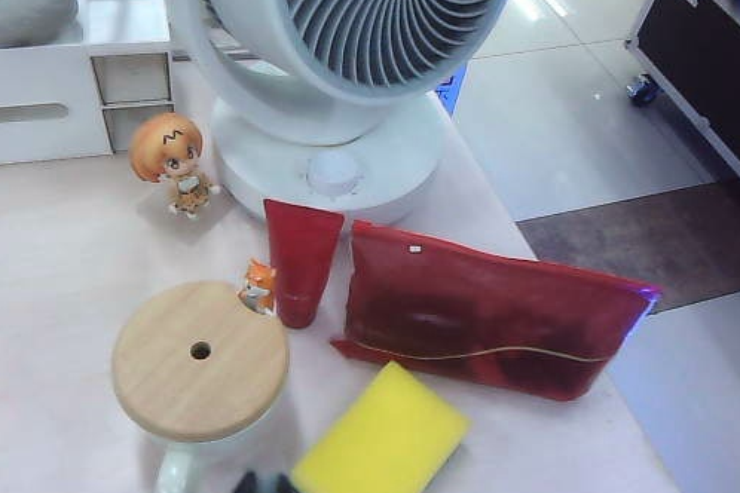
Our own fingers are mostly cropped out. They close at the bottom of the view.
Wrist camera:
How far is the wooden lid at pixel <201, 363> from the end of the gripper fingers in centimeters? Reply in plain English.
It measures 31.7 centimeters.
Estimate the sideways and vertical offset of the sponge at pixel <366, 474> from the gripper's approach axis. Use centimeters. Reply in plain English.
The alignment correction needed for the sponge at pixel <366, 474> in the tool frame is 2.9 centimeters right and 26.6 centimeters down.
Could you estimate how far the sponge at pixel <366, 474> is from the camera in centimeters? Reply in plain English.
The depth is 41.7 centimeters.
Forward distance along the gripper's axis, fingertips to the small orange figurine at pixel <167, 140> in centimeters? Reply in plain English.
Something like 39.7 centimeters.
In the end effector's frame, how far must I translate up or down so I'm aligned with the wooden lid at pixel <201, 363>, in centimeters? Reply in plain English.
In the tool frame, the vertical correction needed to align with the wooden lid at pixel <201, 363> is 19.5 centimeters down.
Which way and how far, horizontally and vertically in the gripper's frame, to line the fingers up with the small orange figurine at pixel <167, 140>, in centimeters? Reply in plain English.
Move the gripper 11.6 centimeters left and 11.9 centimeters down.
